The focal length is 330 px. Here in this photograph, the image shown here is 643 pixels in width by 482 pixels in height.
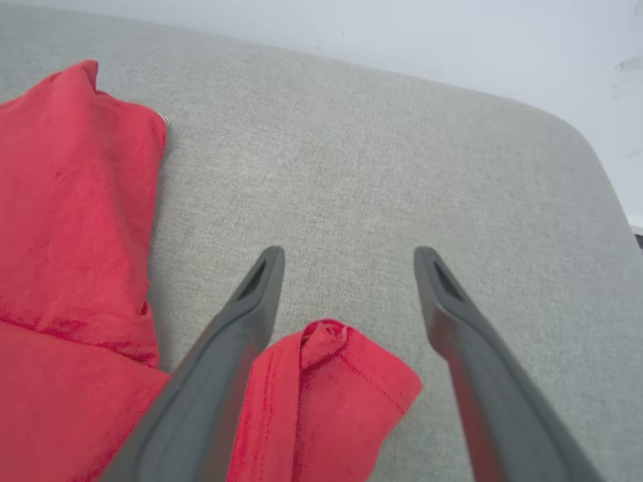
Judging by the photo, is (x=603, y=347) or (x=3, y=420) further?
(x=603, y=347)

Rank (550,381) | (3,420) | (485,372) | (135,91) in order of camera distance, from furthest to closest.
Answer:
(135,91), (550,381), (3,420), (485,372)

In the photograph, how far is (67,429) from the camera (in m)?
0.14

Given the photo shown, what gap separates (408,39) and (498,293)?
452 mm

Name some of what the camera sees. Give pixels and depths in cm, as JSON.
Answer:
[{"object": "garment", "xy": [331, 395], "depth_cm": 16.7}]

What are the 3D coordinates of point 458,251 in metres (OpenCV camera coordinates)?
(0.101, 0.008, 0.235)

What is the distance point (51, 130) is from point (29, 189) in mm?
42

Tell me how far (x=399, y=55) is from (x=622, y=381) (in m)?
0.52

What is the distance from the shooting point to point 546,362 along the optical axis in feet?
0.63

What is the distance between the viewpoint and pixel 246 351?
0.259ft

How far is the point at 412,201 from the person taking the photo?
0.26 metres

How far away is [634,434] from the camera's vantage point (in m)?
0.17

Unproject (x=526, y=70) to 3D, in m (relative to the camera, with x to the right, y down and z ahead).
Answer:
(0.324, -0.271, 0.484)

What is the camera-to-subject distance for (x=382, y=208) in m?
0.25

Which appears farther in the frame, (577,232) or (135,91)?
(135,91)

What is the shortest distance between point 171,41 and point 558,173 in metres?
0.44

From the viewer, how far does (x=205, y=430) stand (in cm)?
6.1

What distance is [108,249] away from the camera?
178 mm
